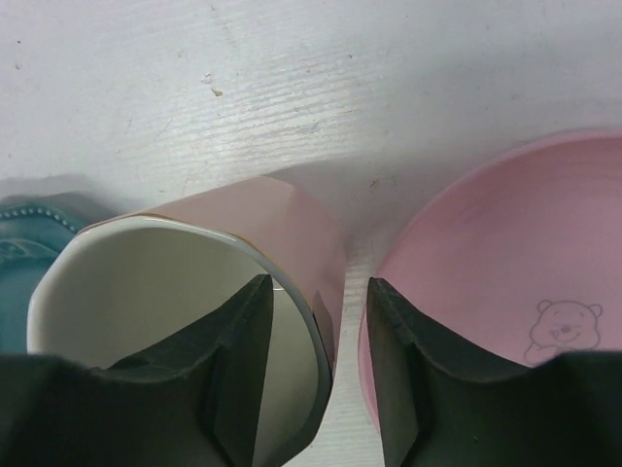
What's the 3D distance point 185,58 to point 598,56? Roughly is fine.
Roughly 18 cm.
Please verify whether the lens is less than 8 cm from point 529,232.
No
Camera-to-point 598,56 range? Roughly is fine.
Maybe 17 cm.
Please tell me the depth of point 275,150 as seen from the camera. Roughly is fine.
Approximately 20 cm.
